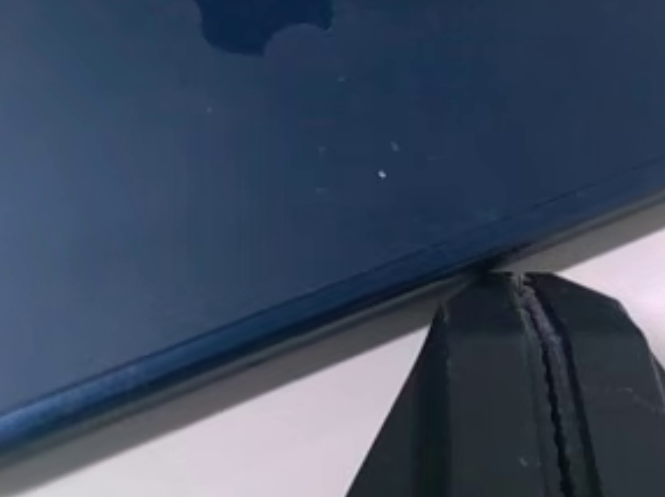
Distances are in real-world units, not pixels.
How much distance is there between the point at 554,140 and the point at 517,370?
34 mm

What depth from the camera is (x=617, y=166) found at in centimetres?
9.8

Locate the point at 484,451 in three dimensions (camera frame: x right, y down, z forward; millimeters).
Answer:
(11, 14, 65)

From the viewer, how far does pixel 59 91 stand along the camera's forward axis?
9.6cm

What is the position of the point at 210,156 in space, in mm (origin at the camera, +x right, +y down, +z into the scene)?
(-12, -9, 95)

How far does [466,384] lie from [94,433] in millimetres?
42

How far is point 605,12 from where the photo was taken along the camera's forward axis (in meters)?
0.10

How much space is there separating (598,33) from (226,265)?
1.97 inches

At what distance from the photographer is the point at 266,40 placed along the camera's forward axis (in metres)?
0.10

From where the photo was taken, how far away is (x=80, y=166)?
0.09 m

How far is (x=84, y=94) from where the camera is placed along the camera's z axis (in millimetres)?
96

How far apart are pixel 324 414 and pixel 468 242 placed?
0.02 m

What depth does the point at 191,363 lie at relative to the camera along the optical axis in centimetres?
8.7

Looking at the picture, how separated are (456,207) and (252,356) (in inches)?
1.00

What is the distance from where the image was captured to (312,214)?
93 millimetres

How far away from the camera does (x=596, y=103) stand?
0.327 ft

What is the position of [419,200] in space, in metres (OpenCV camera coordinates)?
(0.009, -0.005, 0.094)
